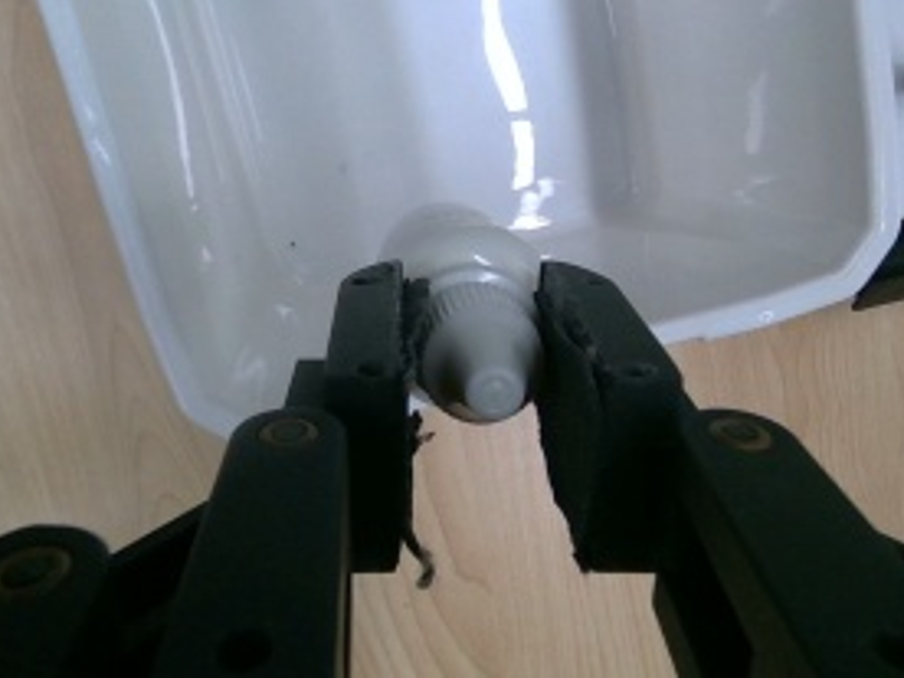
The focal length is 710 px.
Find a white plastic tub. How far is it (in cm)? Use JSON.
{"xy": [705, 54], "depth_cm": 23.5}
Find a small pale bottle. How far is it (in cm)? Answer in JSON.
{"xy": [476, 368], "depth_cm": 9.1}
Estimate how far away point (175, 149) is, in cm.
27.3
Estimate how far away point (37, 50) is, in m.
0.265
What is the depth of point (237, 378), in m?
0.179
